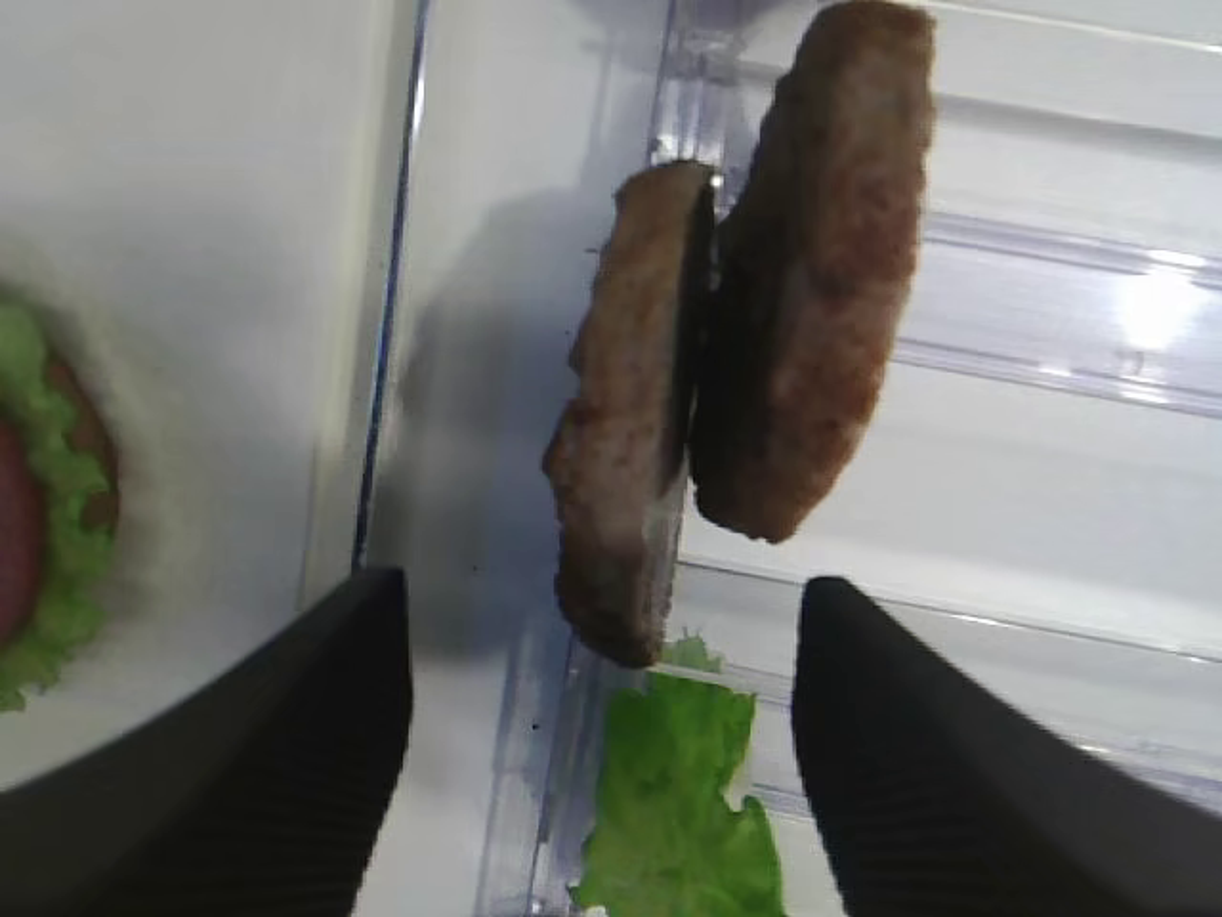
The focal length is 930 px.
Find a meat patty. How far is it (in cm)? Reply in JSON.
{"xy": [617, 453], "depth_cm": 13.1}
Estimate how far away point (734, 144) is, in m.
0.214
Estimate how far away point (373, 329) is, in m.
0.226
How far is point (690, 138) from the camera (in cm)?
21.4
